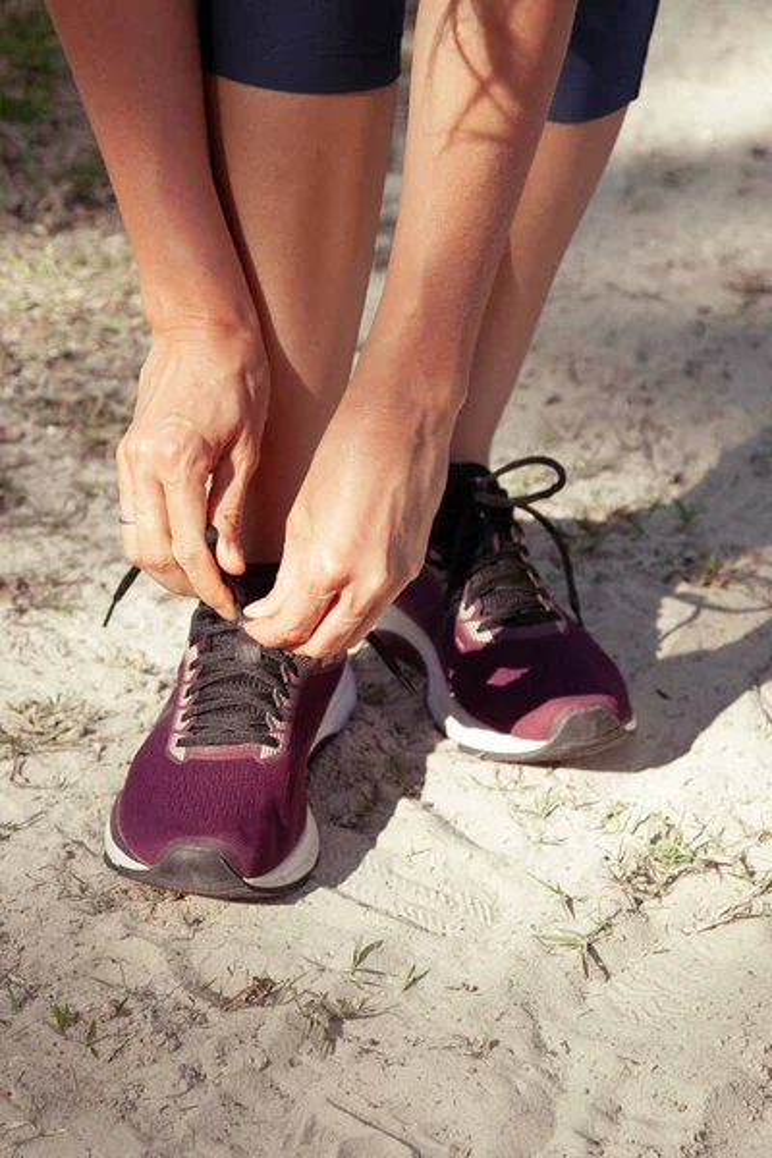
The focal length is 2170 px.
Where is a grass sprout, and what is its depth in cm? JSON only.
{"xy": [579, 944], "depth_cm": 105.0}
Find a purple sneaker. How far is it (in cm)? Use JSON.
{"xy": [228, 763], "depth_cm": 108.1}
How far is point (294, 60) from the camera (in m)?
0.99
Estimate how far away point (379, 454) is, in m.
0.98
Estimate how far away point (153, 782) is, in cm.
107.9
